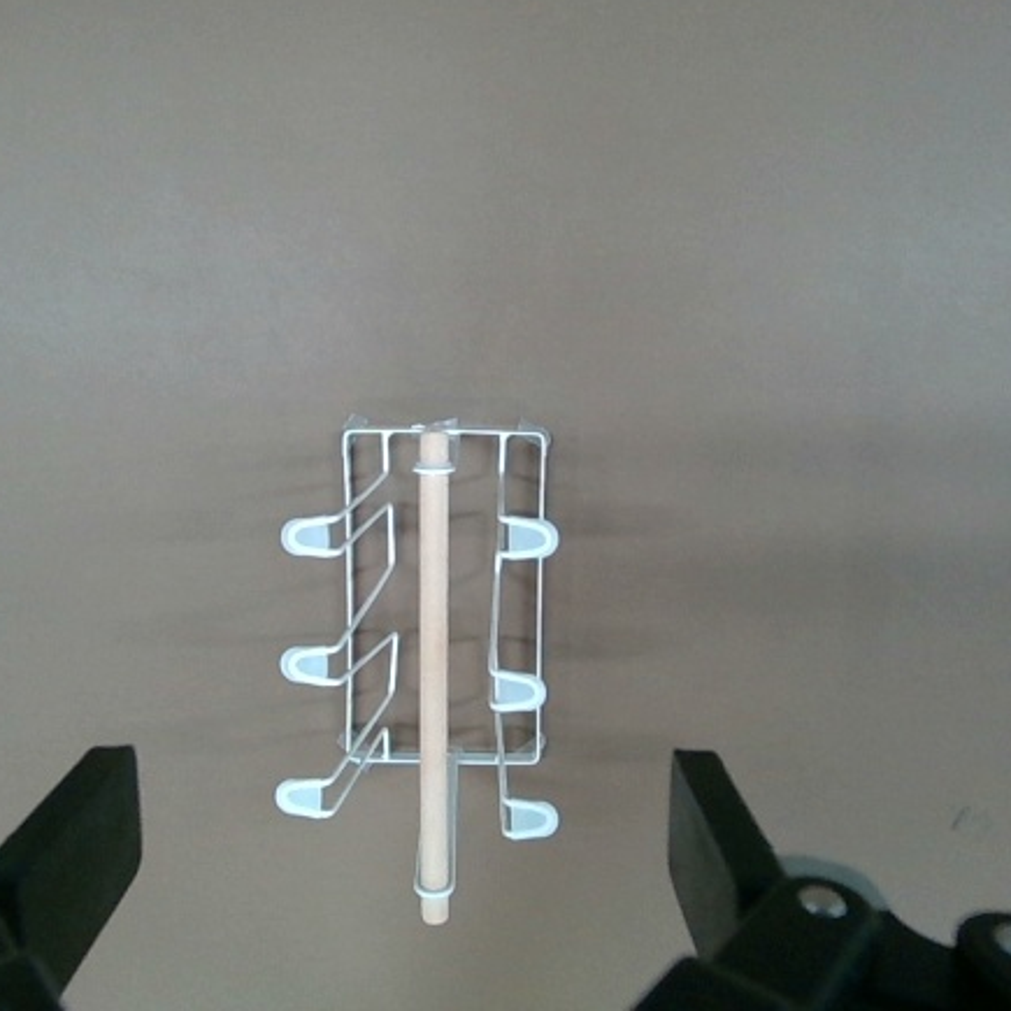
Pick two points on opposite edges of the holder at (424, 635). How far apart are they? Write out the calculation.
Real size: about 23.5 cm
Edges: (416, 893), (425, 426)
Apparent size = sqrt((425 - 416)^2 + (893 - 426)^2) = 467 px
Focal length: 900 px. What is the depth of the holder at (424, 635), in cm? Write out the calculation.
Depth = focal length * real size / apparent size = 900 * 23.5 / 467 = 45.3 cm
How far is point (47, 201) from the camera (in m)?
0.581
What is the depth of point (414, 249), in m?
0.581
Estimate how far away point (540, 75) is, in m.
0.566
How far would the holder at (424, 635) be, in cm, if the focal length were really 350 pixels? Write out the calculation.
Depth = focal length * real size / apparent size = 350 * 23.5 / 467 = 17.6 cm
